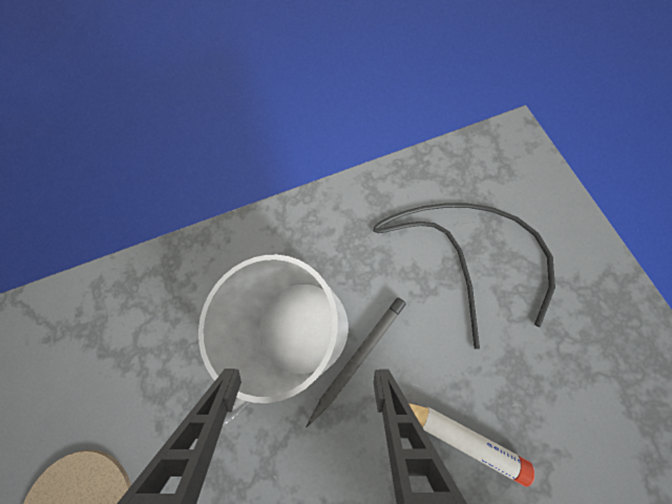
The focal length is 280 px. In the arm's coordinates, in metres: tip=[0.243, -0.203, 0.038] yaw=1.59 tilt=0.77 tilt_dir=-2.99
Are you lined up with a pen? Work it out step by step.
Pen: pixel (357, 358)
Going straight down, the gripper lands at: (334, 356)
Offset right in the image ≈ 0.019 m
Offset up in the image ≈ -0.001 m
Image right, in the arm's axes = (cos(yaw), sin(yaw)) = (cos(1.59), sin(1.59)) = (-0.019, 1.000)
Image up, in the arm's axes = (-sin(yaw), cos(yaw)) = (-1.000, -0.019)
Move = offset right × image right + offset up × image up = 0.019 × (-0.019, 1.000) + (-0.001) × (-1.000, -0.019) = (0.001, 0.019) m
New position = tip + move = (0.243, -0.203) + (0.001, 0.019) = (0.244, -0.184) m
Length of the move = √(0.001² + 0.019²) = 0.019 m
Lined up (within 0.02 m)? 0.019 < 0.02, so yes
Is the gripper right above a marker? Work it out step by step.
Marker: pixel (476, 445)
Going straight down, the gripper lands at: (334, 356)
Offset right in the image ≈ 0.104 m
Offset up in the image ≈ -0.058 m
Image right, in the arm's axes = (cos(yaw), sin(yaw)) = (cos(1.59), sin(1.59)) = (-0.019, 1.000)
Image up, in the arm's axes = (-sin(yaw), cos(yaw)) = (-1.000, -0.019)
Move = offset right × image right + offset up × image up = 0.104 × (-0.019, 1.000) + (-0.058) × (-1.000, -0.019) = (0.056, 0.105) m
New position = tip + move = (0.243, -0.203) + (0.056, 0.105) = (0.299, -0.098) m
Length of the move = √(0.056² + 0.105²) = 0.119 m
Lined up (within 0.02 m)? 0.119 ≥ 0.02, so no
